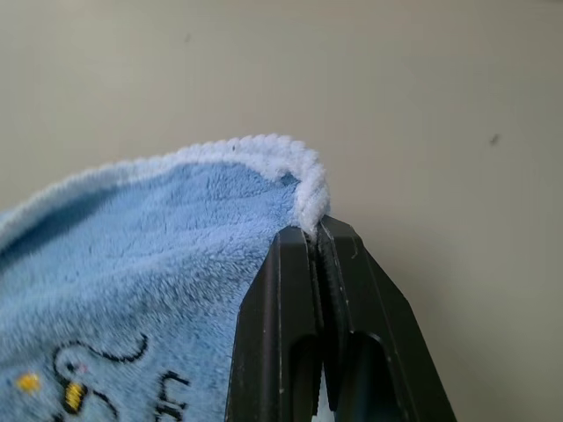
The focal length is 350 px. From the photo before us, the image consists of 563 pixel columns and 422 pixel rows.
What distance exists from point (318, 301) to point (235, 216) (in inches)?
2.00

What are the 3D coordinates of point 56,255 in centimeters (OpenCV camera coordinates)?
(-8.5, 1.7, 13.1)

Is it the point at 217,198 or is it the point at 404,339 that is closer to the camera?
the point at 404,339

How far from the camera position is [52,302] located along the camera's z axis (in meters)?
0.11

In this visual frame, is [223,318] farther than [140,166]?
No

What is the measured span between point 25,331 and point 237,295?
71mm

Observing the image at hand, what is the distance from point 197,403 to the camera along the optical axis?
0.323ft

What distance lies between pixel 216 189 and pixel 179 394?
0.218 feet

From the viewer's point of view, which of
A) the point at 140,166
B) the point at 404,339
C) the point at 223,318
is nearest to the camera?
the point at 404,339

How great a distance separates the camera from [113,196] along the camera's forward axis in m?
0.14

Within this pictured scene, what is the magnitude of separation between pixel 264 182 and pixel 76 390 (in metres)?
0.09

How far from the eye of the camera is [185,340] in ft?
0.34

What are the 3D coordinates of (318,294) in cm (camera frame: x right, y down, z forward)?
(0.9, 1.8, 7.3)

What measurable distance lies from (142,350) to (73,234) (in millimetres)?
62

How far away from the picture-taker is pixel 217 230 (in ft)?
0.37

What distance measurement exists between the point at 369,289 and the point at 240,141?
0.262 ft

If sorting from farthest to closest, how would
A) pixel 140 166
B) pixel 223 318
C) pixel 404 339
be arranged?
pixel 140 166 > pixel 223 318 > pixel 404 339

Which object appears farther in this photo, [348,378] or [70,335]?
[70,335]

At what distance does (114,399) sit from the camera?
0.10 metres

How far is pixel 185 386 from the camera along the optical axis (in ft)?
0.33

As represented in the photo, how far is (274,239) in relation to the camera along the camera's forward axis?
0.08m

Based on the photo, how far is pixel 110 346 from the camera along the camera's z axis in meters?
0.11

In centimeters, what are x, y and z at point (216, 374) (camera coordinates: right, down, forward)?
(-1.7, 4.7, 9.8)
